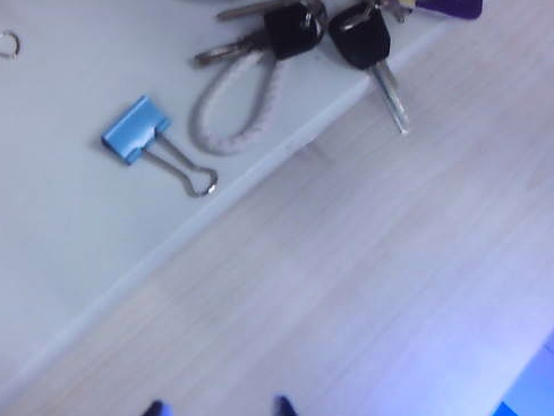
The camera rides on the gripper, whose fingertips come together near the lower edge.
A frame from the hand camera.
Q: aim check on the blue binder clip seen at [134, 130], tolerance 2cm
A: no
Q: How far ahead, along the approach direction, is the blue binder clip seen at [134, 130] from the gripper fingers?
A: Roughly 13.4cm ahead of the tips.
